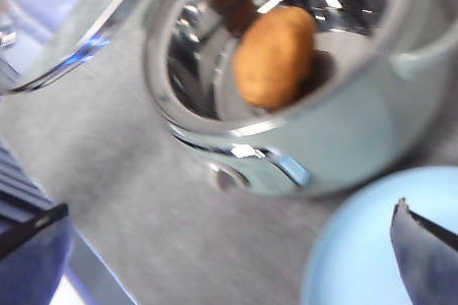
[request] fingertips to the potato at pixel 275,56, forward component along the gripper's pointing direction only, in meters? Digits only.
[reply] 0.257
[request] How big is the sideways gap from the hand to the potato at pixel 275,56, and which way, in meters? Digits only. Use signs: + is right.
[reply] 0.035
